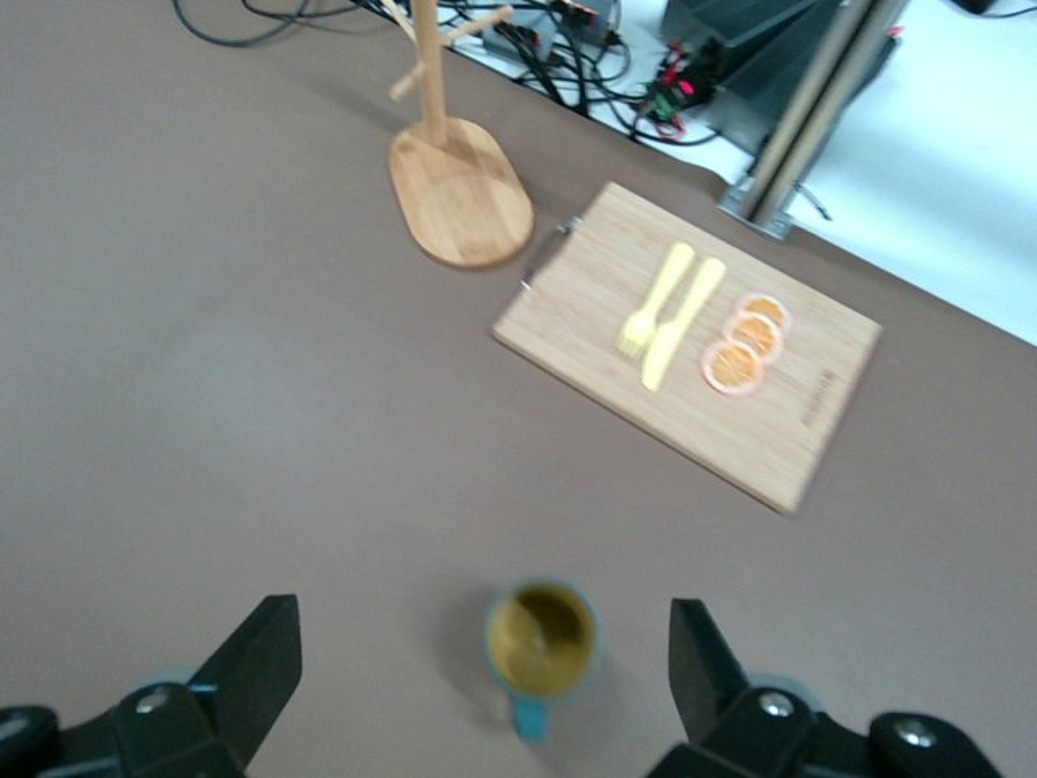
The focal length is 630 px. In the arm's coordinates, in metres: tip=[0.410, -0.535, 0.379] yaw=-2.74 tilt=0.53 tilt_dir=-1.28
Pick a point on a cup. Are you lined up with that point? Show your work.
Cup: at (541, 639)
Going straight down, the gripper lands at: (485, 673)
Error right in the picture ≈ 0.047 m
Error up in the picture ≈ 0.026 m
Picture right, in the arm's axes = (cos(yaw), sin(yaw)) = (cos(-2.74), sin(-2.74)) = (-0.920, -0.391)
Picture up, in the arm's axes = (-sin(yaw), cos(yaw)) = (0.391, -0.920)
Move = error right · picture right + error up · picture up = 0.047 · (-0.920, -0.391) + 0.026 · (0.391, -0.920) = (-0.033, -0.042) m
New position = tip + move = (0.410, -0.535) + (-0.033, -0.042) = (0.377, -0.577) m
Distance to move = √((-0.033)² + (-0.042)²) = 0.053 m
Lined up (within 0.02 m)? 0.053 ≥ 0.02, so no
